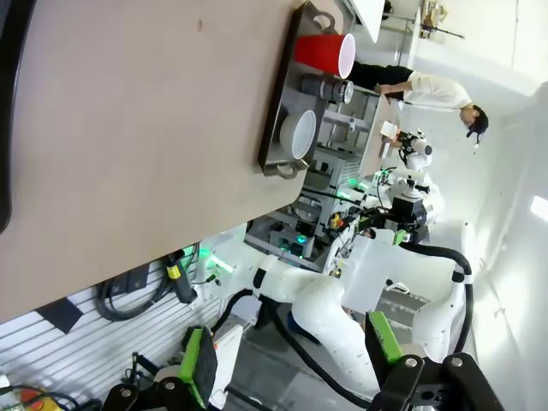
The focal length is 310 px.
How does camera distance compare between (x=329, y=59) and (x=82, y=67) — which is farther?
(x=329, y=59)

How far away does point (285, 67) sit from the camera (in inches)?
23.13

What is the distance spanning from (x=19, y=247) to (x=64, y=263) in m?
0.07

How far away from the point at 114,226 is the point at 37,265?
123 millimetres

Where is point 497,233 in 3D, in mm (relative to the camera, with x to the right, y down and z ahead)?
(2856, 261, 3102)

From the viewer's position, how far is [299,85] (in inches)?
25.57

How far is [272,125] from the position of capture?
615mm

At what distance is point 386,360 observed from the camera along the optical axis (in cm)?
10.1

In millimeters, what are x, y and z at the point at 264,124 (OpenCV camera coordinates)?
(-6, -185, 638)

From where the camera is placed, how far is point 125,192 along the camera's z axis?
1.261 feet

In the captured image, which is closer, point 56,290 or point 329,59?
point 56,290

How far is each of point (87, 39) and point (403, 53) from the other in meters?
3.46

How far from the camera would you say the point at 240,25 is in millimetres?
450

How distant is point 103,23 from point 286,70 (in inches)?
15.93

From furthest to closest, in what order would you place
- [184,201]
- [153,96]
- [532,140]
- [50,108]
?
[532,140], [184,201], [153,96], [50,108]

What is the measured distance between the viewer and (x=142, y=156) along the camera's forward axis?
389 millimetres

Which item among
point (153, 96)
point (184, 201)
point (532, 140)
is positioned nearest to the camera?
point (153, 96)

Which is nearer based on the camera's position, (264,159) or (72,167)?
(72,167)

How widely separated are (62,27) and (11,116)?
9.8 centimetres

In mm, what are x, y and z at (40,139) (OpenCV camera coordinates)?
(-228, -74, 248)

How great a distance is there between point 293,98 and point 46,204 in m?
0.53

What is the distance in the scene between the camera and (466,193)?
126.36 inches

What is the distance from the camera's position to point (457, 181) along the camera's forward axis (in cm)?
323.1
